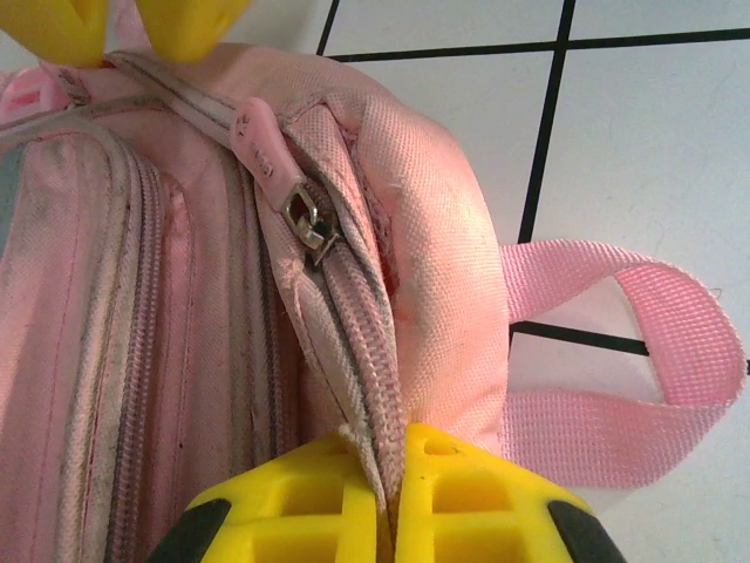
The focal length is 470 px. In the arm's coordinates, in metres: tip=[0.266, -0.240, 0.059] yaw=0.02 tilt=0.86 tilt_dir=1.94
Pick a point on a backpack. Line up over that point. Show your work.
Backpack: at (253, 264)
Spot straight below the gripper: (442, 449)
Error right in the image ~ -0.026 m
Error up in the image ~ 0.041 m
Image right, in the arm's axes = (cos(yaw), sin(yaw)) = (cos(0.02), sin(0.02)) = (1.000, 0.020)
Image up, in the arm's axes = (-sin(yaw), cos(yaw)) = (-0.020, 1.000)
Move = error right * image right + error up * image up = -0.026 * (1.000, 0.020) + 0.041 * (-0.020, 1.000) = (-0.027, 0.040) m
Target = tip + move = (0.266, -0.240) + (-0.027, 0.040) = (0.239, -0.200) m
Distance to move = sqrt((-0.027)**2 + 0.040**2) = 0.048 m
Lined up already (within 0.02 m)? 0.048 >= 0.02, so no
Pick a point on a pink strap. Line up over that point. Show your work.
Pink strap: at (579, 439)
Spot straight below the gripper: (442, 449)
Error right in the image ~ 0.038 m
Error up in the image ~ 0.002 m
Image right, in the arm's axes = (cos(yaw), sin(yaw)) = (cos(0.02), sin(0.02)) = (1.000, 0.020)
Image up, in the arm's axes = (-sin(yaw), cos(yaw)) = (-0.020, 1.000)
Move = error right * image right + error up * image up = 0.038 * (1.000, 0.020) + 0.002 * (-0.020, 1.000) = (0.038, 0.003) m
Target = tip + move = (0.266, -0.240) + (0.038, 0.003) = (0.304, -0.237) m
Distance to move = sqrt(0.038**2 + 0.003**2) = 0.038 m
Lined up already (within 0.02 m)? 0.038 >= 0.02, so no
